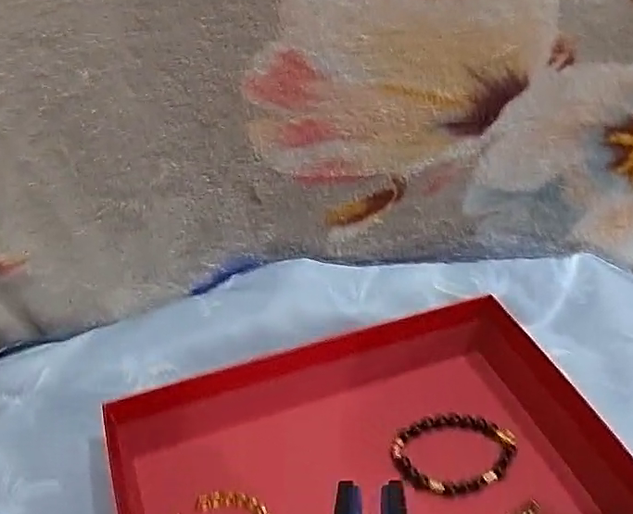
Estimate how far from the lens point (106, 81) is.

30.2 centimeters

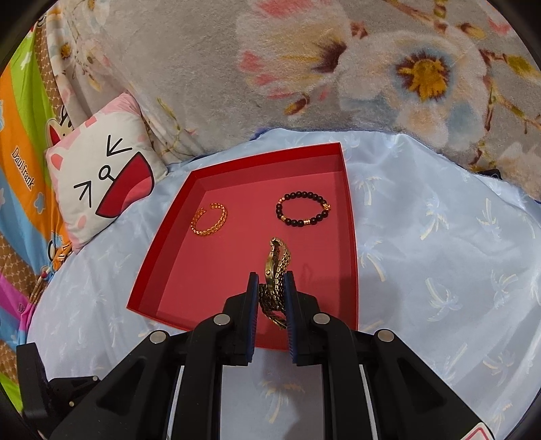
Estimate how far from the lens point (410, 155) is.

22.0 centimeters

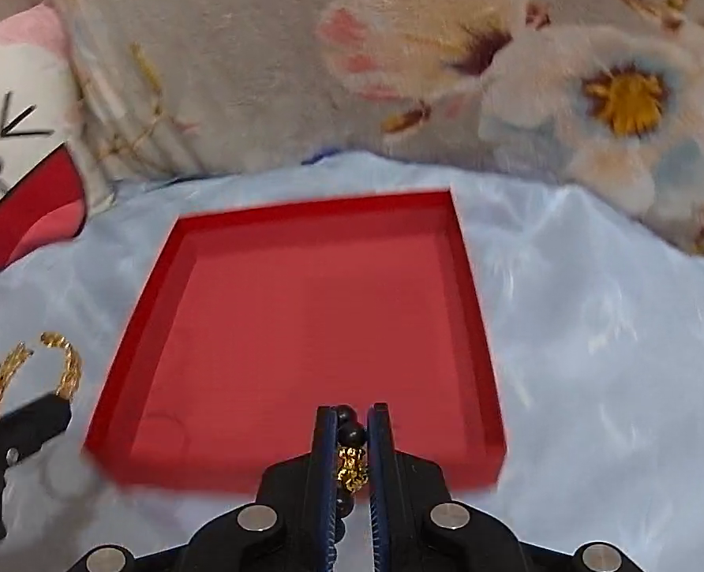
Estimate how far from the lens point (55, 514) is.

25.6 centimeters

